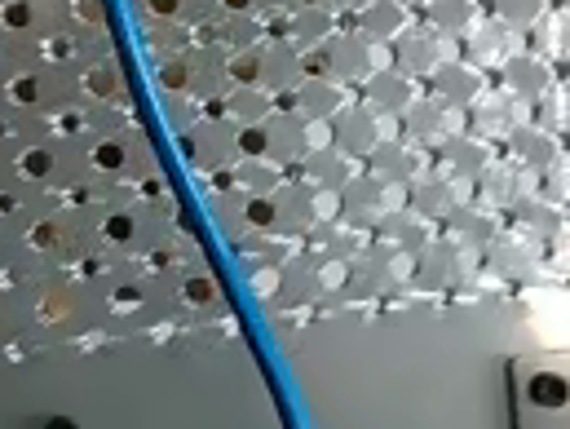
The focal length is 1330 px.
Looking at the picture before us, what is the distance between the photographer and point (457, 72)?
0.383 meters

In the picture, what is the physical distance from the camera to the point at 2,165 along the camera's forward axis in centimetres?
37.0

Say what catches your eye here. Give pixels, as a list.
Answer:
- blue cable [196, 214]

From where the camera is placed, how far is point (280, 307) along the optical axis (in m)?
0.376

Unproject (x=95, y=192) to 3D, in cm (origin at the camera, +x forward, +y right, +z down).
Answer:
(37.2, -5.2, -0.6)

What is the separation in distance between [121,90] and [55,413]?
91 mm

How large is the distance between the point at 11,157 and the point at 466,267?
0.131 m

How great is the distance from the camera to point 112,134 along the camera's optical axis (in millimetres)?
373

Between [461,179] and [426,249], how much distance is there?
23 mm

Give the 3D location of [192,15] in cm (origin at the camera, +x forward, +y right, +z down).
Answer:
(37.7, -2.5, -5.4)

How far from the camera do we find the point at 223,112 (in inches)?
14.82

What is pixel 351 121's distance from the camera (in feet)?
1.246

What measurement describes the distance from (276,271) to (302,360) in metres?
0.026

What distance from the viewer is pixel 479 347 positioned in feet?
1.249

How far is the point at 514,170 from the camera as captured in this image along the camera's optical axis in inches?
15.12
